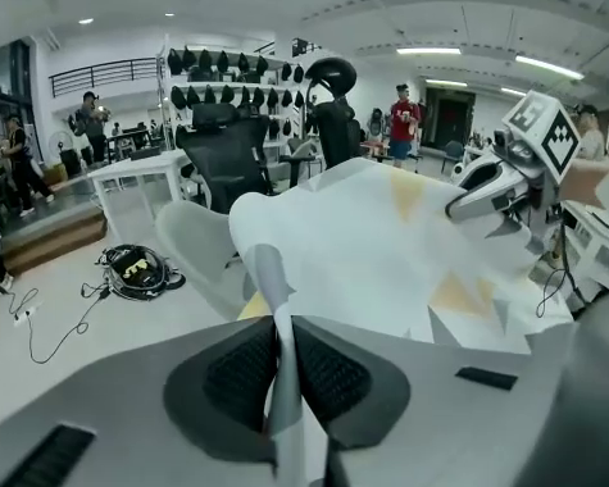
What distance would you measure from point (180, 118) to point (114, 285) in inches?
71.14

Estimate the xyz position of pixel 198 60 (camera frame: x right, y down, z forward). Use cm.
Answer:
(-114.2, -199.5, 138.4)

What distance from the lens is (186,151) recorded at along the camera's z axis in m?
0.94

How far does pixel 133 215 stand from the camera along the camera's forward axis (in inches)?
74.33

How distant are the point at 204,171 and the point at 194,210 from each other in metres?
0.70

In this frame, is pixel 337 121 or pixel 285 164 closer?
pixel 337 121

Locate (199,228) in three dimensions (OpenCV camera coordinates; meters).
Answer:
(-0.279, -0.035, 0.470)

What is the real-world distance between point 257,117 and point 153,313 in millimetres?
2060

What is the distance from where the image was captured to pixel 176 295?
3.580 ft

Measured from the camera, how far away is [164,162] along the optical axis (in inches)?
38.77

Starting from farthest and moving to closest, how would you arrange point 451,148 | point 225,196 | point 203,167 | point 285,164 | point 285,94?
point 451,148, point 285,94, point 285,164, point 203,167, point 225,196

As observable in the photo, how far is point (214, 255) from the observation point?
20.73 inches

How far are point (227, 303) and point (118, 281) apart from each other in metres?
1.26

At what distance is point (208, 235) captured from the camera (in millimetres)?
508

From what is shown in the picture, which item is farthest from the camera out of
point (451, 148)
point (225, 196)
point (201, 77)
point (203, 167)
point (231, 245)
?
point (451, 148)

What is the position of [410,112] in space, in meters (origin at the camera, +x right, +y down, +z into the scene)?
(1.544, -1.796, 2.200)

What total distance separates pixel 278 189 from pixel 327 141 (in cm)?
82.7

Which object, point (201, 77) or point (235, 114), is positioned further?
point (201, 77)

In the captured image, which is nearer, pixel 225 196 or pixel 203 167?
pixel 225 196

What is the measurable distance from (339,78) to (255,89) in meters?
2.13

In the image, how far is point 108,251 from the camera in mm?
1130

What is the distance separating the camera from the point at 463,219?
216 mm

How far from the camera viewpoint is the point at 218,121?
3.372 ft
